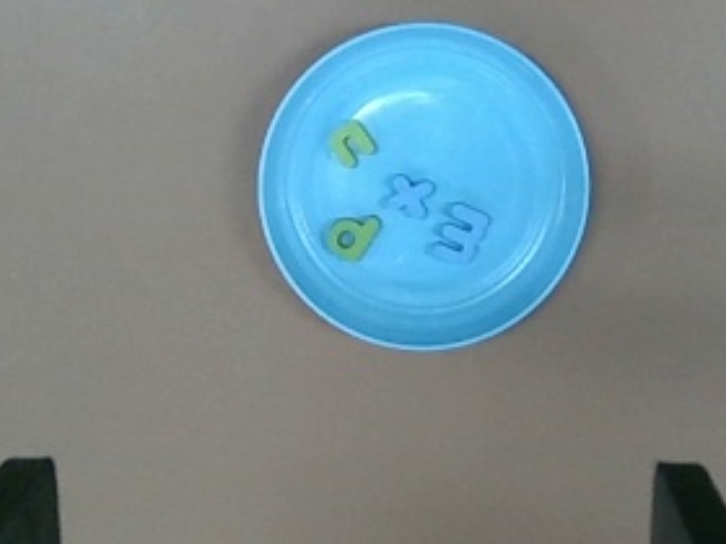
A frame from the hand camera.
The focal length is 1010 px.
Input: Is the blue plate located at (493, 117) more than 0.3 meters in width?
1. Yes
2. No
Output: 2.
